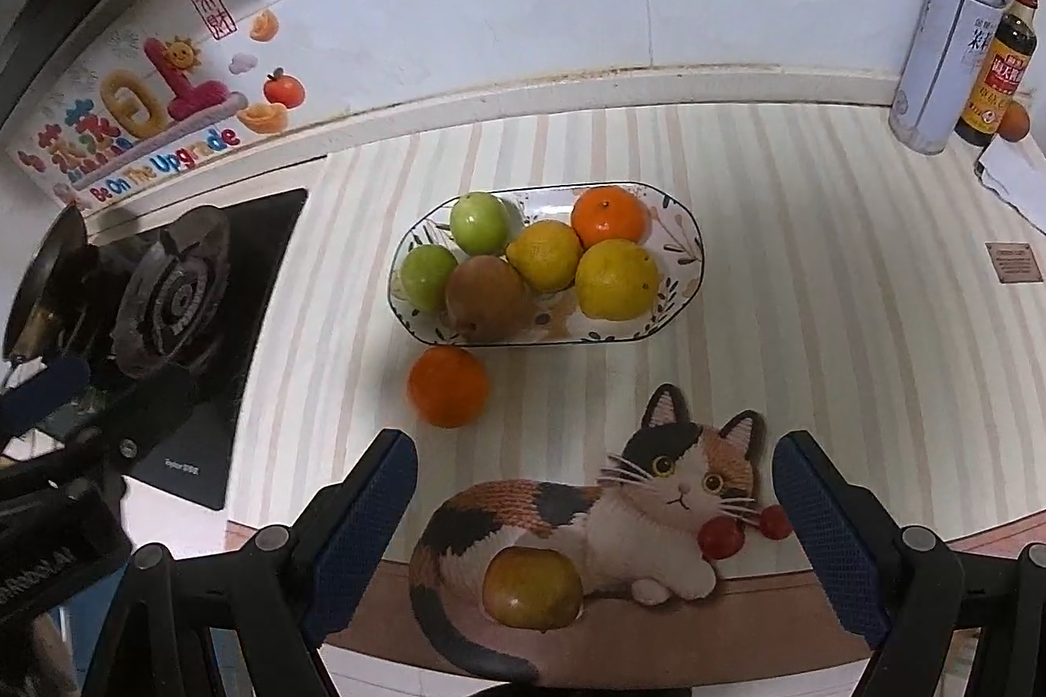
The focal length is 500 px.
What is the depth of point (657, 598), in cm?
30.1
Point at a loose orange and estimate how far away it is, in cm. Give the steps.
Pixel: (447, 387)
Edges: (436, 427), (460, 348)
Size in pixels = √((460 − 436)² + (427 − 348)²) = 83 px
Physical size ≈ 6.3 cm
Depth = focal length × physical size / size in pixels = 500 × 6.3 / 83 = 38.0 cm
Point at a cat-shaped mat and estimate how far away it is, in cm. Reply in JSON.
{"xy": [596, 517], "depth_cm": 33.5}
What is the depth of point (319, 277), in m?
0.475
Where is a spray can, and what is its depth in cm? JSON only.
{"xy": [947, 54], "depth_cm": 34.3}
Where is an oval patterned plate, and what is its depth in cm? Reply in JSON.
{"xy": [688, 271], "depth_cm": 39.8}
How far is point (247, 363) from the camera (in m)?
0.432
